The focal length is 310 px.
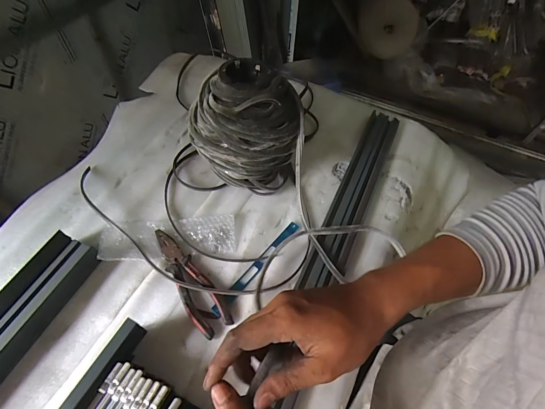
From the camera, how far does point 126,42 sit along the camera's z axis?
1.698m

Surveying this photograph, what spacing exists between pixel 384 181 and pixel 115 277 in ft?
1.771

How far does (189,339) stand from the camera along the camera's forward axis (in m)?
0.465

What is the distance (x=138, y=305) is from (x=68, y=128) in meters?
1.510

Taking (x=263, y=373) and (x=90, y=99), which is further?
(x=90, y=99)

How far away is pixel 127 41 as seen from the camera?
1.691 meters

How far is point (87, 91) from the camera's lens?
63.14 inches

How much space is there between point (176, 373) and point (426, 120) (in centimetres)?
225.9

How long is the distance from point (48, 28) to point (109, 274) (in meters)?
1.391

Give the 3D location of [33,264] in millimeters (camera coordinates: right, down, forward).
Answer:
(-388, 98, 504)

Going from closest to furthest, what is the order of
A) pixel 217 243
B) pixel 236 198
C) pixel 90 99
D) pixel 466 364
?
pixel 466 364, pixel 217 243, pixel 236 198, pixel 90 99

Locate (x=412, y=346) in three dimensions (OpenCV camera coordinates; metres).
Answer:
(0.163, 0.166, 0.361)

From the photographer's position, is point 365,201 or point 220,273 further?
point 365,201

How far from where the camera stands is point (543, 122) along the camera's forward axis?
2.058m

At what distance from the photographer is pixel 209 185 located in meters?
0.620

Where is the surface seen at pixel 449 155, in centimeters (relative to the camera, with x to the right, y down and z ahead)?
(43.2, -12.1, 75.6)

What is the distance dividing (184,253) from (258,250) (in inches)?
4.99

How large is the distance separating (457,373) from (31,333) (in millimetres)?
556

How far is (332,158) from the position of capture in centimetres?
67.8

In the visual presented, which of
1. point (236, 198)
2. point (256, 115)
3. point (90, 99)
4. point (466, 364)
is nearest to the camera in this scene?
point (466, 364)

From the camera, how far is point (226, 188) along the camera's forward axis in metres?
0.615

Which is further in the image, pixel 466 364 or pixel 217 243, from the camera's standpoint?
pixel 217 243

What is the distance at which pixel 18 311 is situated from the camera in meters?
0.475
